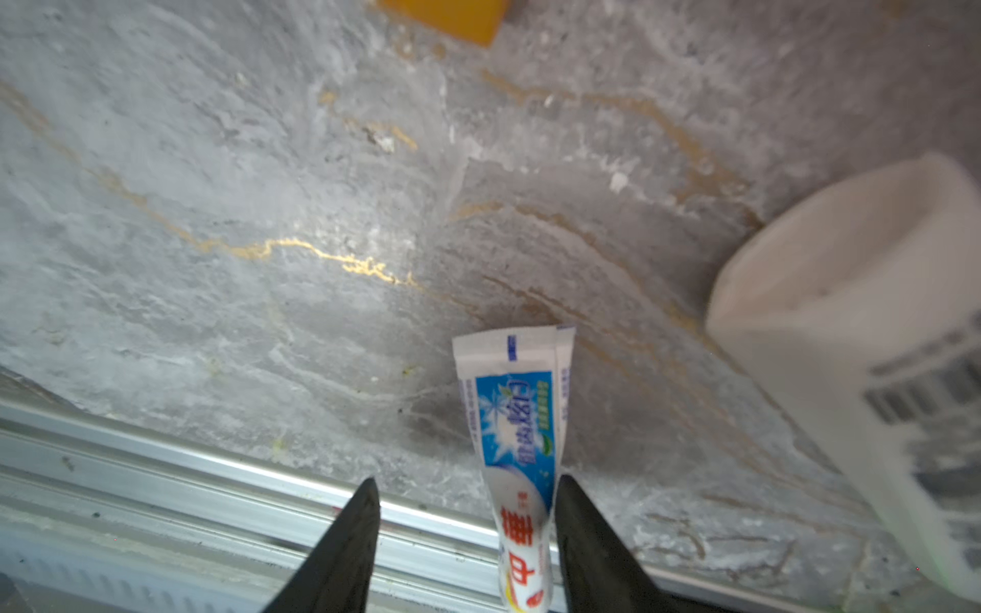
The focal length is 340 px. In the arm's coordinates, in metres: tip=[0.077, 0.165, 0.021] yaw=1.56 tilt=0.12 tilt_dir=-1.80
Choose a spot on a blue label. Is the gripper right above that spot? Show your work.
Blue label: pixel (512, 397)
Going straight down, the gripper lands at: (479, 451)
Offset right in the image: about 0.009 m
Offset up in the image: about 0.034 m
Image right, in the arm's axes = (cos(yaw), sin(yaw)) = (cos(1.56), sin(1.56)) = (0.011, 1.000)
Image up, in the arm's axes = (-sin(yaw), cos(yaw)) = (-1.000, 0.011)
Move = offset right * image right + offset up * image up = 0.009 * (0.011, 1.000) + 0.034 * (-1.000, 0.011) = (-0.034, 0.009) m
Goal = tip + move = (0.077, 0.165) + (-0.034, 0.009) = (0.043, 0.174) m
Distance to move = sqrt((-0.034)^2 + 0.009^2) = 0.035 m
Lined up (within 0.02 m)? 0.035 >= 0.02, so no
